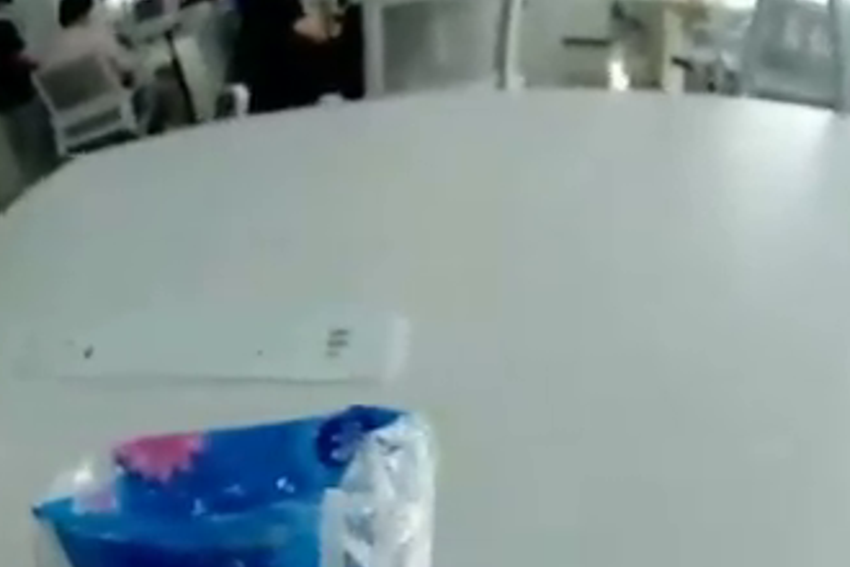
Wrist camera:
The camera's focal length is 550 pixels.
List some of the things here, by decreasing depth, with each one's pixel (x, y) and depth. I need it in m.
white office chair: [88, 104]; 2.333 m
white power strip: [235, 344]; 0.343 m

